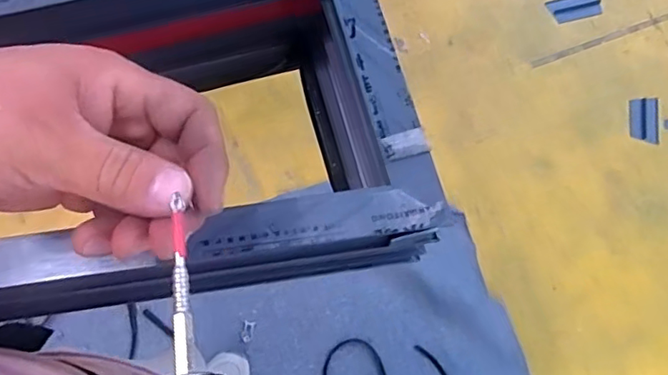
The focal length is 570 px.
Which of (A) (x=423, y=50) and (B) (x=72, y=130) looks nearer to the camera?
(B) (x=72, y=130)

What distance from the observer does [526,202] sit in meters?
1.43

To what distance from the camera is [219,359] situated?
4.272 ft

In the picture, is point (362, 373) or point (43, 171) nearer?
point (43, 171)

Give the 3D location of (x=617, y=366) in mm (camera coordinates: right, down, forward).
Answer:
(606, 384, 1222)

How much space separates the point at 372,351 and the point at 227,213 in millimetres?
1079

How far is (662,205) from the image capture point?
1384 mm

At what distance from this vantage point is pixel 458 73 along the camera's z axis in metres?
1.51

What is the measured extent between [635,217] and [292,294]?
0.84 meters

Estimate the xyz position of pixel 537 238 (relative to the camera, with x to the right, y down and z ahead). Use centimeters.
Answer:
(49.4, 12.5, 139.0)

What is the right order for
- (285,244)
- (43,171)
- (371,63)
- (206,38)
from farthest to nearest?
(206,38)
(371,63)
(285,244)
(43,171)

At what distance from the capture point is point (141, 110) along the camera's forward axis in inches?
9.34

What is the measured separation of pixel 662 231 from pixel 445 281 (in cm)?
55.8

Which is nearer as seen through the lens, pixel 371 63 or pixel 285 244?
pixel 285 244

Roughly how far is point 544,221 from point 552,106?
31.4cm

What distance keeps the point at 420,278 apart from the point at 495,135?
1.487 ft

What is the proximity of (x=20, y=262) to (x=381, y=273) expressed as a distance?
3.453 ft

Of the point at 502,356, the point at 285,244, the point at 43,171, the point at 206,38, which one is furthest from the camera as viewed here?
the point at 502,356

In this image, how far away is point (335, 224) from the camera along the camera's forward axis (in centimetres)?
29.9

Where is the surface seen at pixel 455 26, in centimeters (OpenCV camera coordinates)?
(32.5, -43.3, 153.1)

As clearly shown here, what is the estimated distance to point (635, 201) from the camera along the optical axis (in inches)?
54.90

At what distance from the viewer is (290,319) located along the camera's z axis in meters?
1.33

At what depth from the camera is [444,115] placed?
1475mm
